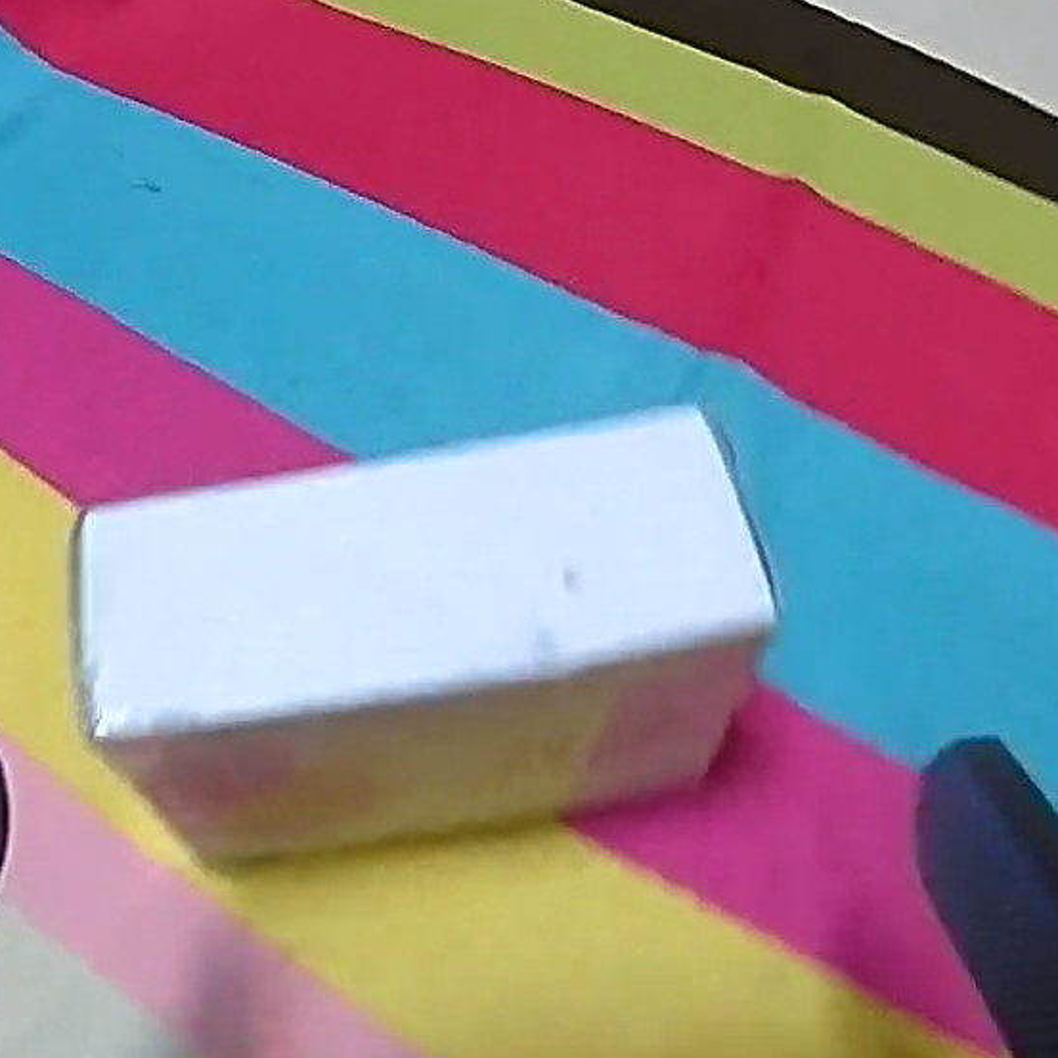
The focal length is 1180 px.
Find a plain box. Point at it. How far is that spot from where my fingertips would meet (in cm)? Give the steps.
Where the fingertips would meet: pixel (472, 733), depth ≈ 12.9 cm
Plain box: pixel (421, 628), depth ≈ 14.0 cm
Forward = object depth − fingertip depth = 14.0 − 12.9 = 1.1 cm
Right of the fingertips ≈ -0.6 cm
Down from the fingertips ≈ -1.0 cm
Straight-line distance = √(forward² + right² + down²) = √(1.1² + (-0.6)² + (-1.0)²) = 1.6 cm
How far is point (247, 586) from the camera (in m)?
0.143
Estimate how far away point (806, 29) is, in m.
0.332
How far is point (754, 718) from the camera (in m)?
0.199
